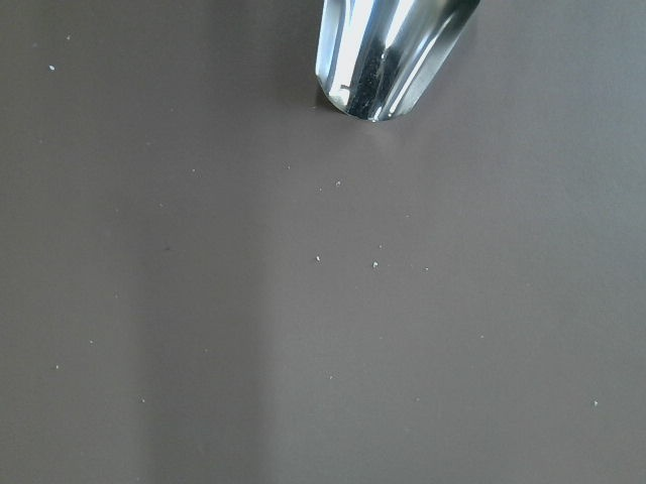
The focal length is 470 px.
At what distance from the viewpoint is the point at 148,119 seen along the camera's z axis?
0.32 m

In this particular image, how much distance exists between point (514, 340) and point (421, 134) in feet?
0.53

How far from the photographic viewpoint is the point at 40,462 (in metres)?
0.35

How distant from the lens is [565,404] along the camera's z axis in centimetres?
33.7

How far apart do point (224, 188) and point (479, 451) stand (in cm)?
26.5

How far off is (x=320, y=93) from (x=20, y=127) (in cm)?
21.0

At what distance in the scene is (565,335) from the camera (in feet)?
1.09

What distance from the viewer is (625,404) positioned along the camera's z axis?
1.104ft

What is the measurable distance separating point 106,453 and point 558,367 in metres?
0.34

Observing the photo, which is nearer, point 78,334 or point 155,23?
point 155,23

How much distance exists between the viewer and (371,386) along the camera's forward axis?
0.34m

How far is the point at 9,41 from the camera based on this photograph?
0.32 meters

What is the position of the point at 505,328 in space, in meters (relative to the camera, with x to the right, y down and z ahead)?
(0.129, 0.063, 0.332)

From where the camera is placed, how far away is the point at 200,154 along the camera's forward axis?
325 millimetres

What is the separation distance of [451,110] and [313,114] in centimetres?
9.5

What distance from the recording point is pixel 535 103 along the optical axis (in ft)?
1.04

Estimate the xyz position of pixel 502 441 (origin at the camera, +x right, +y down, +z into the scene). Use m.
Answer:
(0.130, 0.147, 0.340)

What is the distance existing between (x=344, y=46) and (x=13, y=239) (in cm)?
26.7

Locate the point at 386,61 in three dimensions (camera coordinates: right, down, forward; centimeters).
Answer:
(3.9, -11.4, 29.7)

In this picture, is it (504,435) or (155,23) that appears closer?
(155,23)
